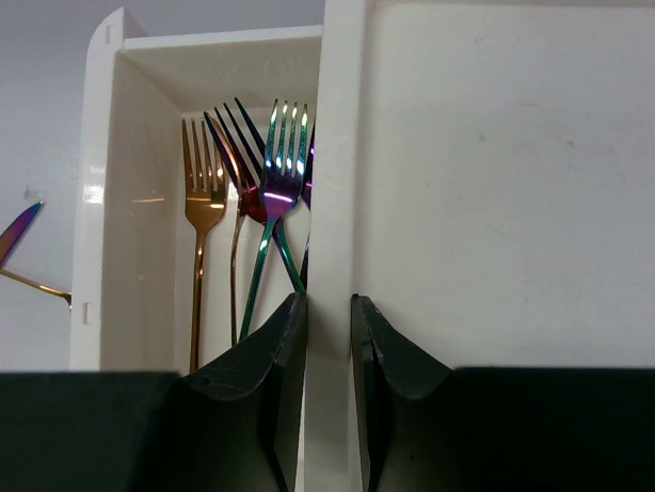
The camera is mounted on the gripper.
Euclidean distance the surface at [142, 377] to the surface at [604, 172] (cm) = 16.4
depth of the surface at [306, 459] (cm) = 14.3
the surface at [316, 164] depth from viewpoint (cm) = 15.1
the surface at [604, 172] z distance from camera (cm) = 14.7
